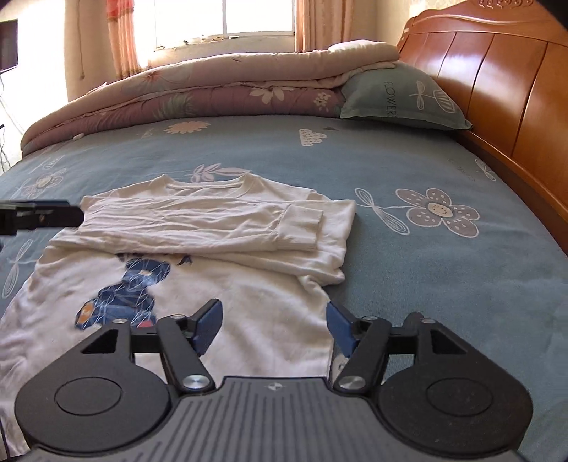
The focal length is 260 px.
Along the viewing axis, point (255, 112) lies beyond point (329, 215) by 0.477 m.
Along the viewing axis, point (216, 149) lies beyond point (173, 327) by 0.471 m.
Along the viewing axis, point (414, 68) lies beyond point (380, 189) by 0.265 m.
The camera depth at point (470, 184) is 0.451 m.
